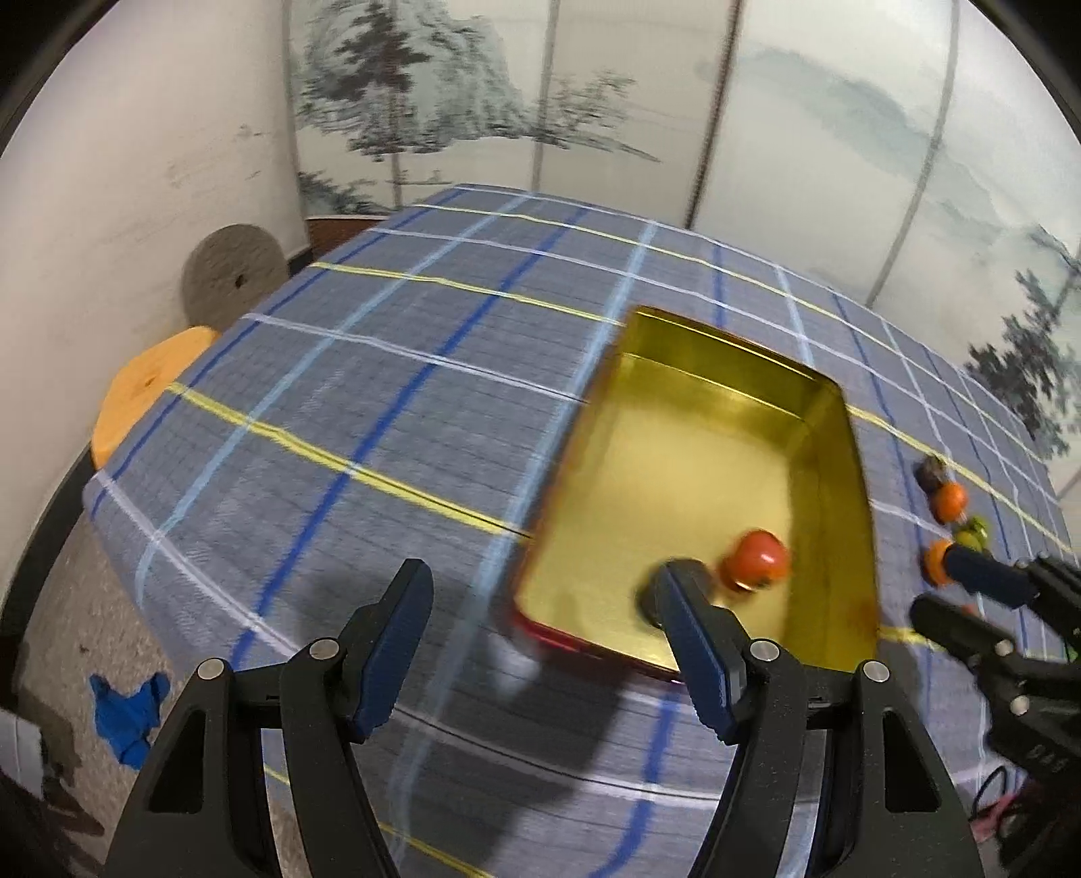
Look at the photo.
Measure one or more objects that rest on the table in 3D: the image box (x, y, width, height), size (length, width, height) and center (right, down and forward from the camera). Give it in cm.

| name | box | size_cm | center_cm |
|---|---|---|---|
| orange fruit | [720, 530, 70, 61] | [3.1, 2.7, 2.9] | [11.3, 6.6, 19.2] |

